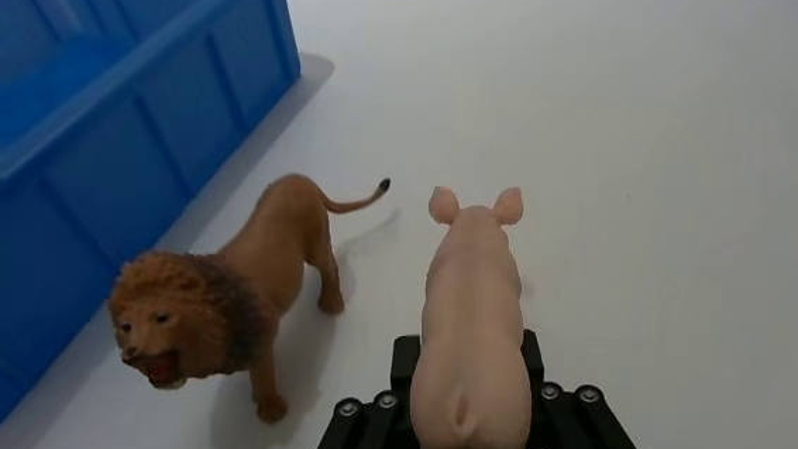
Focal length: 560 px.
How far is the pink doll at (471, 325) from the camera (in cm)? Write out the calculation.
Real span: about 2.7 cm
Edge pixels: (422, 325), (523, 325)
Apparent span = 523 - 422 = 101 px
Distance from the camera = focal length * real span / apparent span = 560 * 2.7 / 101 = 15.0 cm
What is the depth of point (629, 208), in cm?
24.0
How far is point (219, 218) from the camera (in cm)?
24.2
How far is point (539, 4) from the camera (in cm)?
36.5
